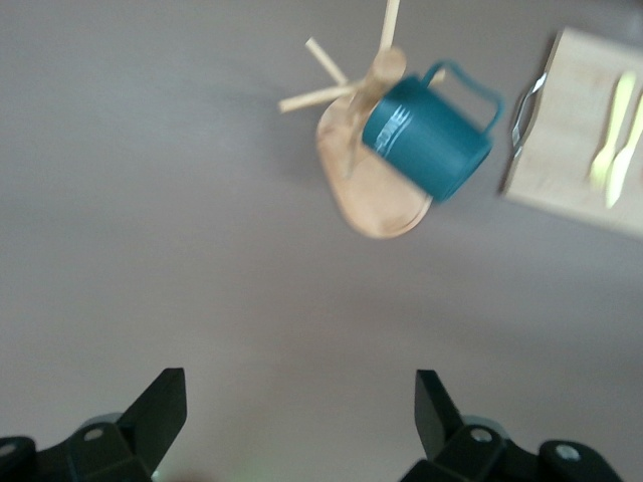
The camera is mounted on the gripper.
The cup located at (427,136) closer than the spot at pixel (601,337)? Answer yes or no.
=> Yes
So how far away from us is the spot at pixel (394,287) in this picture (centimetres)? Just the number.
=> 61.6
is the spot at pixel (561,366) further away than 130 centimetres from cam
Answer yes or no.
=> No
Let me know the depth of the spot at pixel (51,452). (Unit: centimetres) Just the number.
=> 10.8
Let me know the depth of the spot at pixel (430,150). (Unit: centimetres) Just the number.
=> 33.3
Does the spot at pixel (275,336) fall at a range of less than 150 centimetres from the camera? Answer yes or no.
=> Yes
